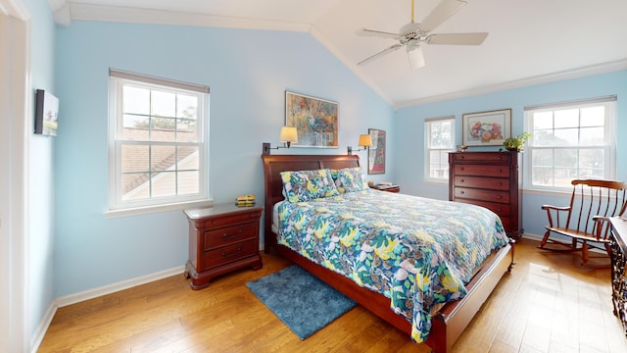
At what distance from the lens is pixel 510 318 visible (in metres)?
1.93

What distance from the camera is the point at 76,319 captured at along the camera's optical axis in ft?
6.23

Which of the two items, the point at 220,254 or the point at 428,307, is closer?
the point at 428,307

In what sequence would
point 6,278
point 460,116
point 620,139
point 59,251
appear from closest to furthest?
point 6,278 < point 59,251 < point 620,139 < point 460,116

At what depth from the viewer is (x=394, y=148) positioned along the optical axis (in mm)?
5492

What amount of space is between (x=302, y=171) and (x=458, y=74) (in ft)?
9.86

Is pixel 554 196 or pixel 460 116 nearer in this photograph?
pixel 554 196

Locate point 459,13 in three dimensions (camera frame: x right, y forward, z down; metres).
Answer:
(1.69, 2.85, -1.89)

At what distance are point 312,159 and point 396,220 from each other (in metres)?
1.86

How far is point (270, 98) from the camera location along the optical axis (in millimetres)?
3311

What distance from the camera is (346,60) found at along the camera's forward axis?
421 centimetres

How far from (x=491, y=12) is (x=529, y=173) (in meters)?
2.52

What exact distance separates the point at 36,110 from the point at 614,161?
5973 mm

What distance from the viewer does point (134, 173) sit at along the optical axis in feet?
7.97

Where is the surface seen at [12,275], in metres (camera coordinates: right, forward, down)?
(-1.72, 1.41, 0.56)

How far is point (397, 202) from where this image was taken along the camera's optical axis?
2885mm

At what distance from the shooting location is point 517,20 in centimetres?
281

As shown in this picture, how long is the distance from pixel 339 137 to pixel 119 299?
11.4 ft

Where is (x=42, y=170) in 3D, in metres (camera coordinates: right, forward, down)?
(-1.92, 1.75, -0.05)

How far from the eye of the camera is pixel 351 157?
4.30m

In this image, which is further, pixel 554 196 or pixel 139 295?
pixel 554 196

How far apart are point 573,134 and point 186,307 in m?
5.29

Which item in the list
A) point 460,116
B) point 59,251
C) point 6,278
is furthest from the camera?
point 460,116
